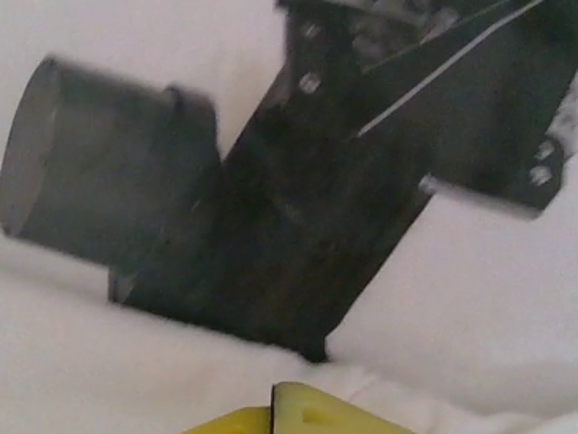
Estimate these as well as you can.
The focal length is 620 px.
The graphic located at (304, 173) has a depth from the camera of 11.9 centimetres.
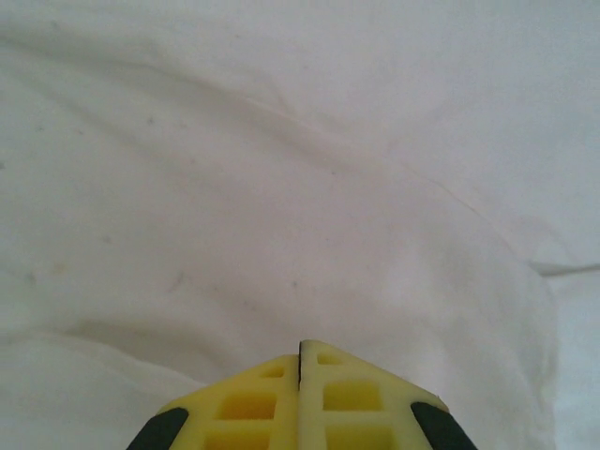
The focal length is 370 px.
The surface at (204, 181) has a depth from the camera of 12.4 centimetres.
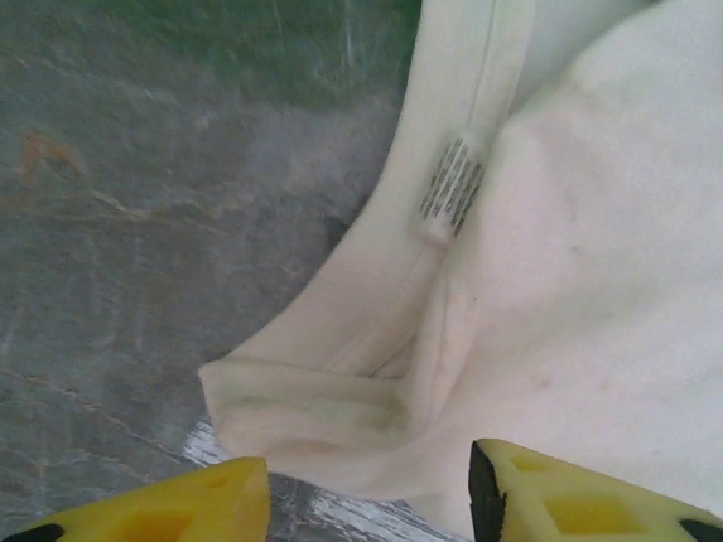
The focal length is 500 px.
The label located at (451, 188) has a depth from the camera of 13.0 centimetres.
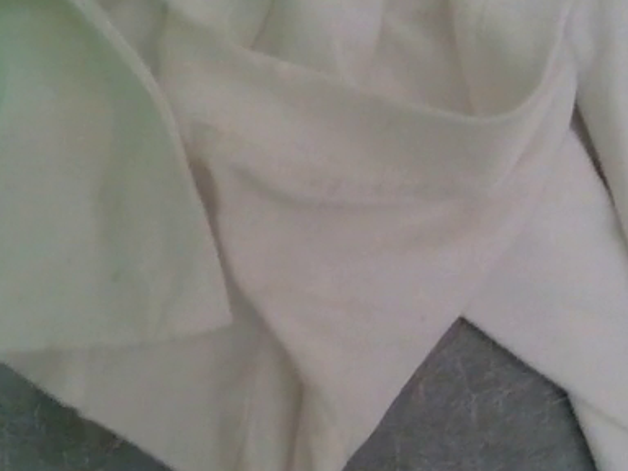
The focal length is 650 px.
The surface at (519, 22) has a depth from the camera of 19.5 centimetres.
